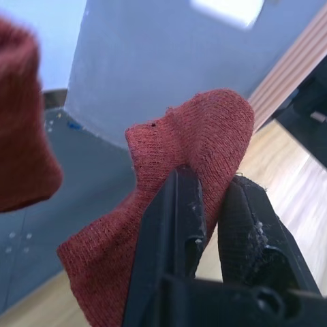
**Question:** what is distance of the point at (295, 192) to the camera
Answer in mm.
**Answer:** 378 millimeters

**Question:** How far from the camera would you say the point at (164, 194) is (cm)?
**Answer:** 7.4 centimeters

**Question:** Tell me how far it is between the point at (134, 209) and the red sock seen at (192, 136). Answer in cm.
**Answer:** 3.5 centimeters

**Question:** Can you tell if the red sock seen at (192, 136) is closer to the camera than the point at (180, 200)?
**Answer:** no

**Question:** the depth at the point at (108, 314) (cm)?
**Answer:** 8.2 centimeters

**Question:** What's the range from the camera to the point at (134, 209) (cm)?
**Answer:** 10.1 centimeters

